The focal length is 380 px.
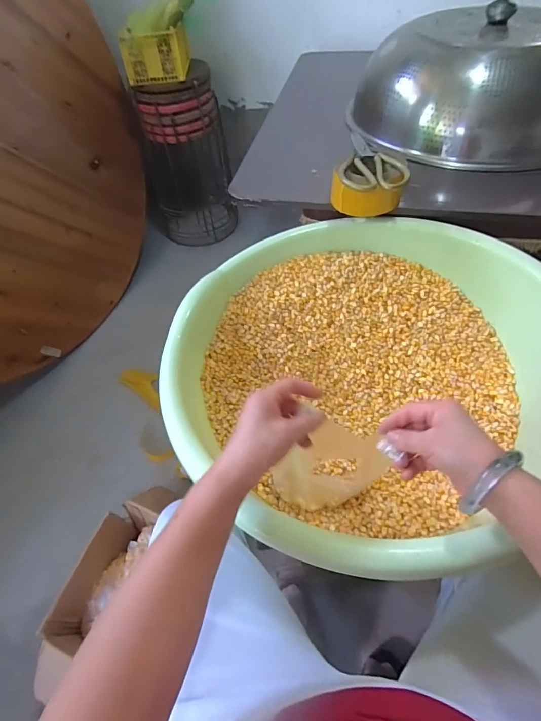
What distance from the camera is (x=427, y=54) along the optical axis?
2.643 ft

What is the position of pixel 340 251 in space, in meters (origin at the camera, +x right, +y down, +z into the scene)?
(0.132, -0.205, 0.723)

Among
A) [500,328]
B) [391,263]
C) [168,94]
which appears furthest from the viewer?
[168,94]

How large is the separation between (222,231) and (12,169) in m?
0.797

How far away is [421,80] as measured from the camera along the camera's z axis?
80.9 centimetres

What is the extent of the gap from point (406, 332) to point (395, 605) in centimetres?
59.5

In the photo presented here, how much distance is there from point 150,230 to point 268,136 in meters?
0.991

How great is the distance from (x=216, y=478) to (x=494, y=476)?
22.7cm

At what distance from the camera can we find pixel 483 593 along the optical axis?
0.463 metres

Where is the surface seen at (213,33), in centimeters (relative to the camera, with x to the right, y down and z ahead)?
(-20.5, -116.6, 136.9)

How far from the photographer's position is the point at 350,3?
4.097 ft

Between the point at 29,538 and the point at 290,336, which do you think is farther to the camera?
the point at 29,538

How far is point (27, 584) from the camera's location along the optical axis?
918 mm

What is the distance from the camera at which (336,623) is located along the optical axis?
0.868m

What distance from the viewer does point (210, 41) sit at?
4.559 feet

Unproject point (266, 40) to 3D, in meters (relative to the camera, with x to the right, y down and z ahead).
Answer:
(-0.014, -1.143, 1.372)

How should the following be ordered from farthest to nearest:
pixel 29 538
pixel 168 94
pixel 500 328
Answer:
pixel 168 94 > pixel 29 538 > pixel 500 328

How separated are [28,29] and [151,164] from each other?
1.586 feet

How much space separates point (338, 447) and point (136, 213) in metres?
1.324

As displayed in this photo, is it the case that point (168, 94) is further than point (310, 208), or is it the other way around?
point (168, 94)

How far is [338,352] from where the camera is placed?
66.6cm

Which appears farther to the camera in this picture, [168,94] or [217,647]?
[168,94]

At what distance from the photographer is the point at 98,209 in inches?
54.37
